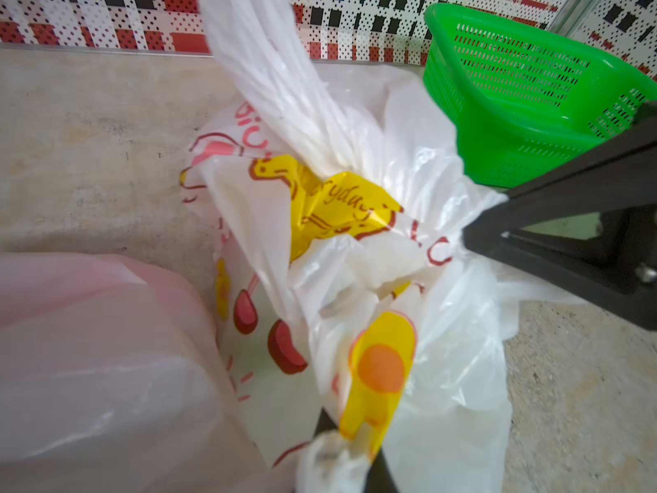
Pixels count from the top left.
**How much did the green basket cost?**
I can't tell its price from the photo.

**Please report the distance between the lens and the basket at 499,141.**
26.6 cm.

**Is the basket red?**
No, it's green.

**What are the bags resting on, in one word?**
Floor

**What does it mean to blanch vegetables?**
Boil briefly, then chill in ice water.

